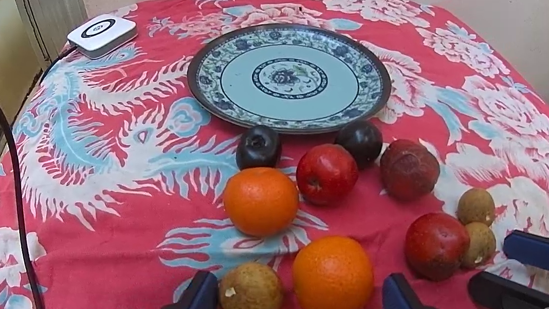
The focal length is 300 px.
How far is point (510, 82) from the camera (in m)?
0.277
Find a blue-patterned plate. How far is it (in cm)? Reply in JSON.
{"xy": [287, 78], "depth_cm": 21.4}
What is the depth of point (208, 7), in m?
0.292
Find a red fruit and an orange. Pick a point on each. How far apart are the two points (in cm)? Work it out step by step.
Red fruit: at (325, 169), depth ≈ 14.0 cm
Orange: at (331, 271), depth ≈ 10.9 cm
Difference across the image ≈ 4.0 cm
Depth difference = 14.0 - 10.9 = 3.1 cm
Distance = sqrt(difference across the image^2 + depth difference^2) = sqrt(4.0^2 + 3.1^2) = 5.1 cm
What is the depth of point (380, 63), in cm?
22.0
